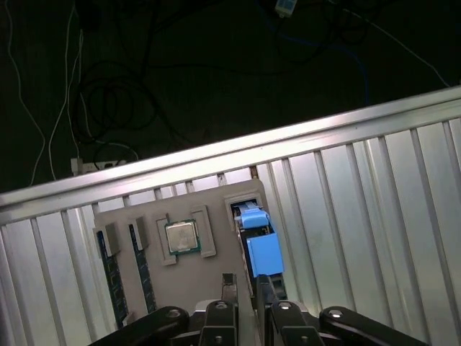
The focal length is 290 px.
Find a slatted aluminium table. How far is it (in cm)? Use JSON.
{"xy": [360, 217], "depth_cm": 34.4}
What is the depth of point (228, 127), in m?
1.174
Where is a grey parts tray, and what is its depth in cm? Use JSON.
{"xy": [202, 277], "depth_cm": 33.8}
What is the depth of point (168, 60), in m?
1.173
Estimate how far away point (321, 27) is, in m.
1.165
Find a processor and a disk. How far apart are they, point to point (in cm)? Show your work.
Processor: at (181, 236), depth ≈ 32.6 cm
Disk: at (263, 249), depth ≈ 19.0 cm
Gap in the image plane ≈ 8.1 cm
Depth gap = 32.6 - 19.0 = 13.6 cm
Distance = sqrt(gap in the image plane^2 + depth gap^2) = sqrt(8.1^2 + 13.6^2) = 15.8 cm
